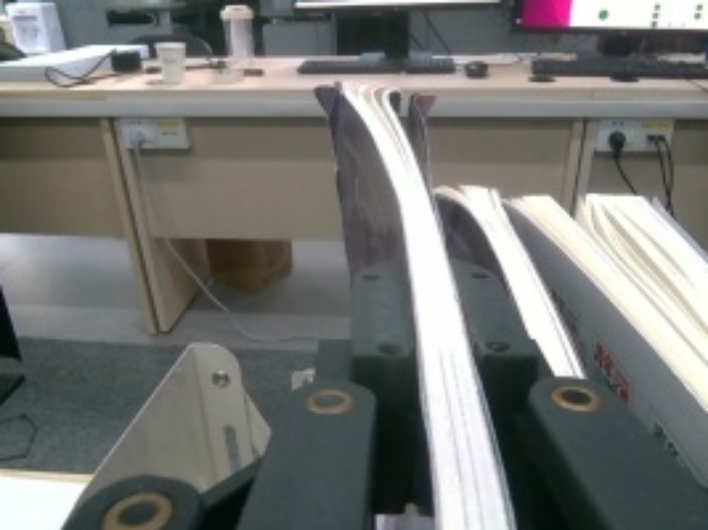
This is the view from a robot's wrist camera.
[INFO] closer one (the surface at 261,427, the surface at 33,223): The surface at 261,427
[INFO] farther from viewpoint the surface at 67,353 vs the surface at 688,372: The surface at 67,353
[INFO] 3D distance between the surface at 67,353 and the surface at 688,372: 1.85 m
